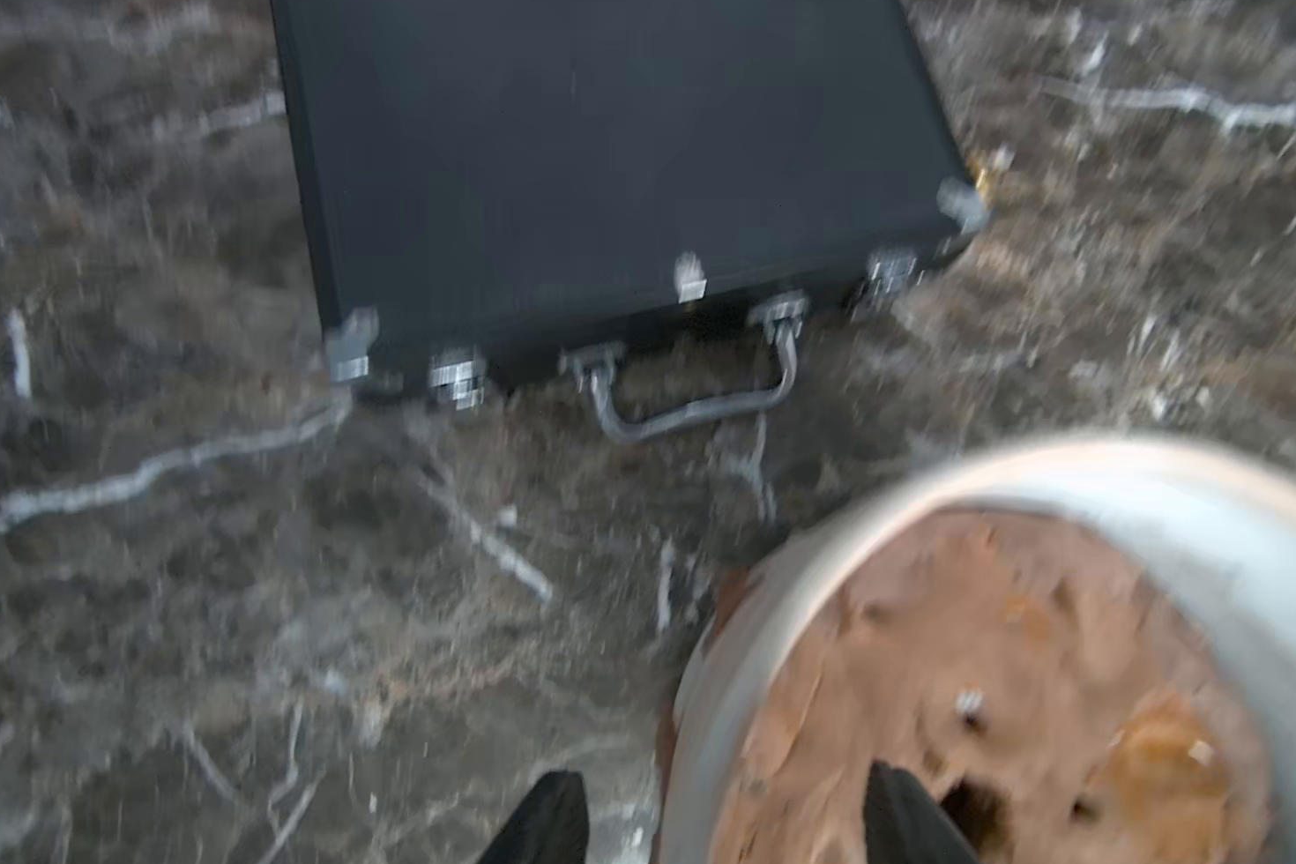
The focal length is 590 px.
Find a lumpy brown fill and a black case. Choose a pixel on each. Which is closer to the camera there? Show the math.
Lumpy brown fill: pixel (1000, 663), depth ≈ 18.0 cm
Black case: pixel (612, 141), depth ≈ 26.7 cm
Compare the depths: 18.0 < 26.7
Answer: lumpy brown fill
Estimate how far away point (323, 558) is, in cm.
27.3
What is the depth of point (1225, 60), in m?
0.394
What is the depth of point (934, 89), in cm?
29.3
